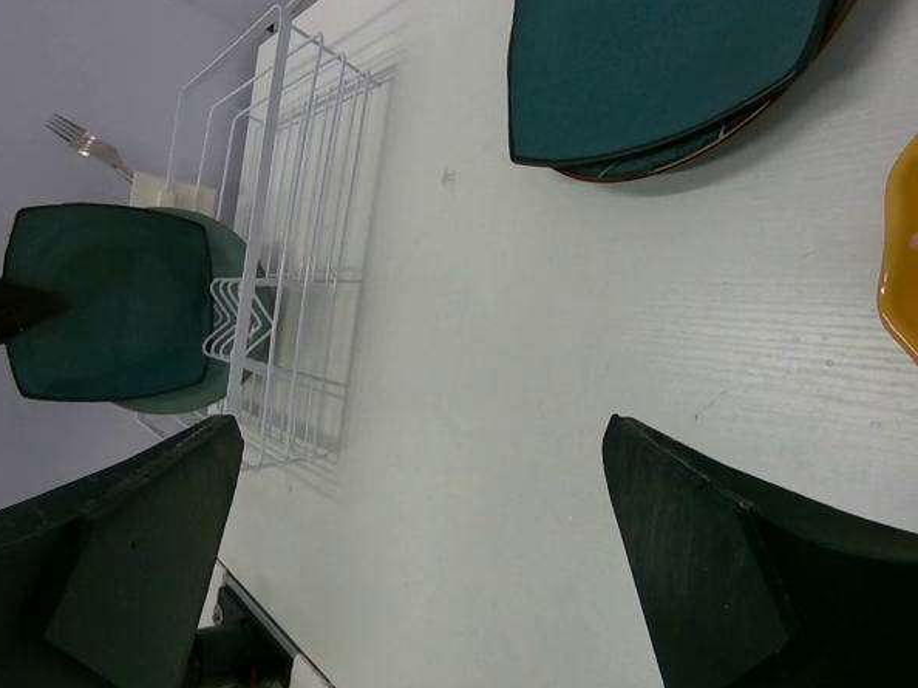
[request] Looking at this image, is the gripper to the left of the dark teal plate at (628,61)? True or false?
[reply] true
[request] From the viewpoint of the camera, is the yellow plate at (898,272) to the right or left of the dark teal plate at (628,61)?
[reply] right
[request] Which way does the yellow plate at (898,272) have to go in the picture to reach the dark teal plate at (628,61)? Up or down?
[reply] up
